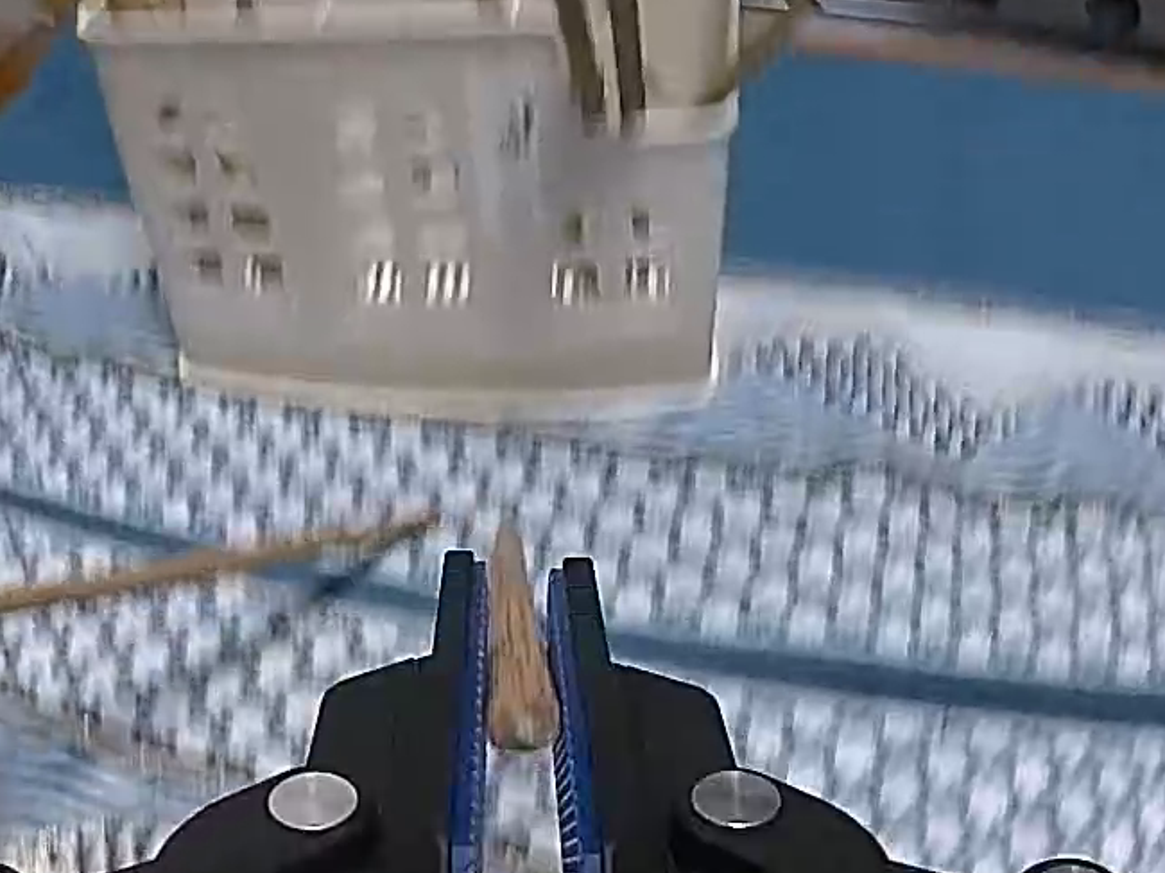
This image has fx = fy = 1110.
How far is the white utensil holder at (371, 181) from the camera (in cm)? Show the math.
Physical span ≈ 18.6 cm
Edges: (124, 170), (726, 170)
Apparent span = 726 - 124 = 602 px
Depth = focal length * physical span / apparent span = 1110 * 18.6 / 602 = 34.3 cm
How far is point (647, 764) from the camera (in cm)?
8.7
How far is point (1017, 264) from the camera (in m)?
0.409
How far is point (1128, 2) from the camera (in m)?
0.656
